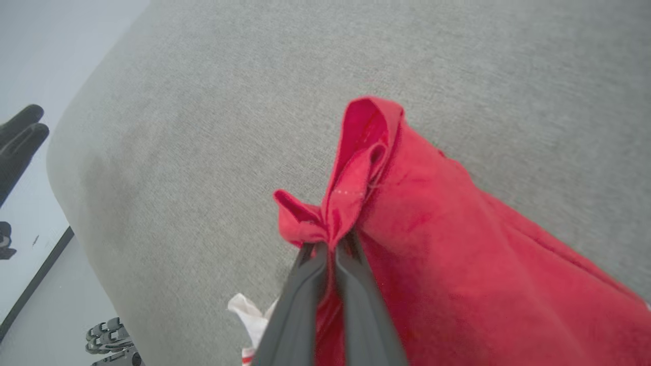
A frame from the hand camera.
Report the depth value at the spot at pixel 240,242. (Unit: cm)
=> 18.6cm
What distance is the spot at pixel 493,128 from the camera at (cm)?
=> 15.7cm
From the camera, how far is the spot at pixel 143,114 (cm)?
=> 28.4cm
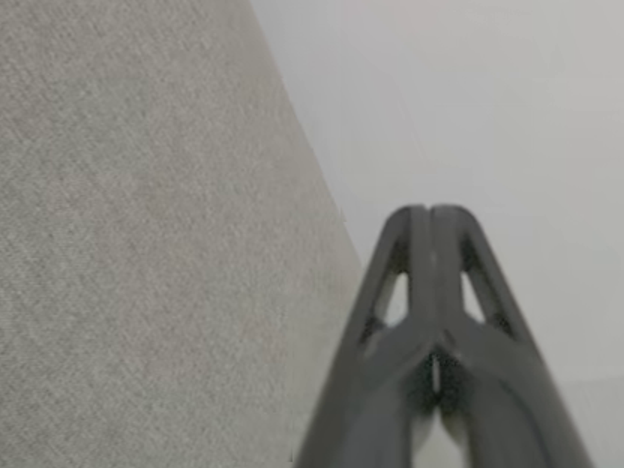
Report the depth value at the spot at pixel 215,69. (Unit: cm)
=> 35.5cm
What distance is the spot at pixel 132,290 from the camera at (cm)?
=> 27.1cm
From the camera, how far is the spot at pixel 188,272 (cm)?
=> 30.5cm
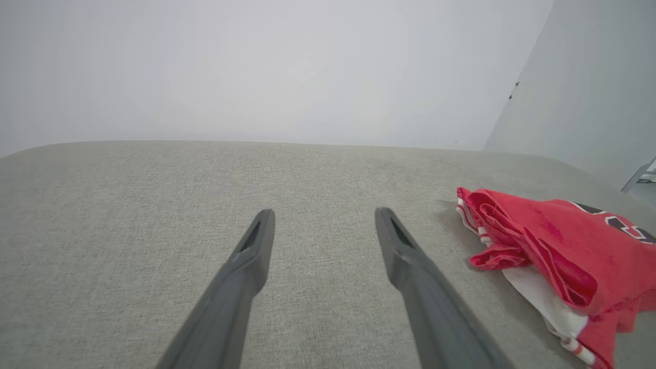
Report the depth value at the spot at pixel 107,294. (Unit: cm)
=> 17.6cm
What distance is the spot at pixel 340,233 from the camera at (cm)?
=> 24.8cm
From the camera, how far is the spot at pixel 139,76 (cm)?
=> 47.2cm
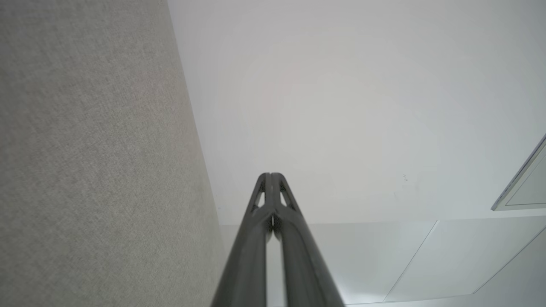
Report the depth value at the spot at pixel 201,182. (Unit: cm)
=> 42.2cm
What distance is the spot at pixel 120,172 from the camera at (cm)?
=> 19.6cm
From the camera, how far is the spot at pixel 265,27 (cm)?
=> 48.4cm
